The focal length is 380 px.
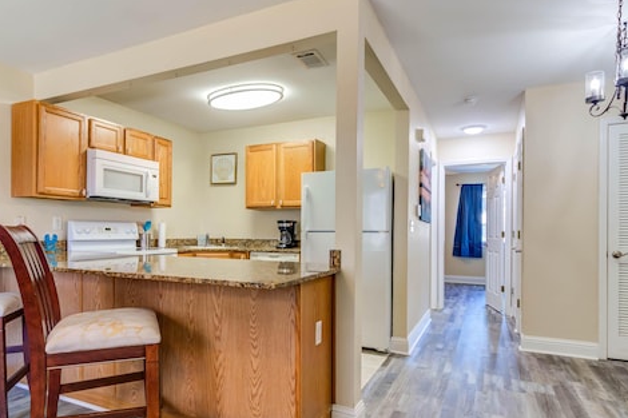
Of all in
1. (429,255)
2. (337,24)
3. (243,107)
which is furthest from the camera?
(429,255)

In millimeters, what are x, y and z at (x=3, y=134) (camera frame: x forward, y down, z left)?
(3054, -610, 2564)

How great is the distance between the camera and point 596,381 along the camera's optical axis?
9.49ft

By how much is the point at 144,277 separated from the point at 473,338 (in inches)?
139

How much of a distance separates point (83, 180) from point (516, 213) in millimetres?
4496

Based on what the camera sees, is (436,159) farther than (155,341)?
Yes

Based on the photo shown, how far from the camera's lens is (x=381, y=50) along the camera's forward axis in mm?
2610

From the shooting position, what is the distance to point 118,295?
213 centimetres

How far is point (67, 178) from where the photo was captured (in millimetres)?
3251

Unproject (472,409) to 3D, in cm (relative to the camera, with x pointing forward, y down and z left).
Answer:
(236, 126, -99)

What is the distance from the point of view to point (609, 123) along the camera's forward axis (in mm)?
3577

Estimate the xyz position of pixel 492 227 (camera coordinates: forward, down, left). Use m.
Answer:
(6.07, 0.31, -2.74)

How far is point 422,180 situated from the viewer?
13.5 ft

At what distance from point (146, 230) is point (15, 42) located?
2210 millimetres

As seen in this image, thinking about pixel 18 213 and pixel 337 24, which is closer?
pixel 337 24

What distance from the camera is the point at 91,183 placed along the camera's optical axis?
3.36 m

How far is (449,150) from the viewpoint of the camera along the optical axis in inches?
224

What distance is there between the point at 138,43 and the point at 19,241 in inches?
70.5

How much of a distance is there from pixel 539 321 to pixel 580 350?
0.39 metres

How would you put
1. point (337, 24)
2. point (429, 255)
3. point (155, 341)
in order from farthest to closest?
point (429, 255), point (337, 24), point (155, 341)

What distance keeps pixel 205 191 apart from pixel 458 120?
136 inches

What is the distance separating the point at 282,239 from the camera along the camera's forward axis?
4.70 metres

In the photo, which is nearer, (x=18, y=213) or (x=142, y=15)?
(x=142, y=15)
